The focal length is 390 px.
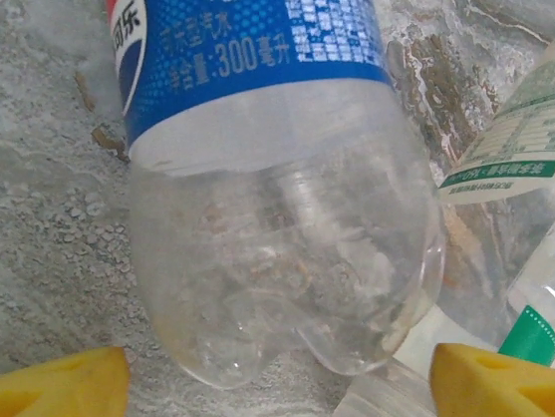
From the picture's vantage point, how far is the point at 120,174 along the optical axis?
10.5 cm

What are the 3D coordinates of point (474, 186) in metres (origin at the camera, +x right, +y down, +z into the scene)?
(0.064, -0.007, 0.127)

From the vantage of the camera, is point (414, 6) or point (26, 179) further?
point (414, 6)

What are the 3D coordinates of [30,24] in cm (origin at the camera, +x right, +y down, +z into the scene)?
(-6.2, -4.6, 9.7)

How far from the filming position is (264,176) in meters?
0.063

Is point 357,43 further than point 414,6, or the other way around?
point 414,6

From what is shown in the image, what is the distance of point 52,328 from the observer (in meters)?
0.095

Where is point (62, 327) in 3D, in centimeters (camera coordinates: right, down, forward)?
(-5.4, 3.0, 9.6)

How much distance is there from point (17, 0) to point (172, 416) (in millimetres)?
115

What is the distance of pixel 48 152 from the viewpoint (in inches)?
3.82

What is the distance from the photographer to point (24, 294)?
9.3 cm

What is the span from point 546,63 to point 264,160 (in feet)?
0.501

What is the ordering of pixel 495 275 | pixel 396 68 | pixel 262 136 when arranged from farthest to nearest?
1. pixel 495 275
2. pixel 396 68
3. pixel 262 136

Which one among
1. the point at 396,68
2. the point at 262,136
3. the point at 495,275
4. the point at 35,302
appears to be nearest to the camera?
the point at 262,136

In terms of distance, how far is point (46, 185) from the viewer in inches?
3.79

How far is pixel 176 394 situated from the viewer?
108 mm

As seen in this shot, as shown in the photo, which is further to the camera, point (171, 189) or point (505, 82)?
point (505, 82)

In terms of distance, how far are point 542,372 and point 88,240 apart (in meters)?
0.105

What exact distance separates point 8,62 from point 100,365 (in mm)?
76

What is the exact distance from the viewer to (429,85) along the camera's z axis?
162mm

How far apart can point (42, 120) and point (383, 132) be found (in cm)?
8.3

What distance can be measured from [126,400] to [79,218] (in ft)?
0.153

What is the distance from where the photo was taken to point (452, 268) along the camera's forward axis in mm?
162
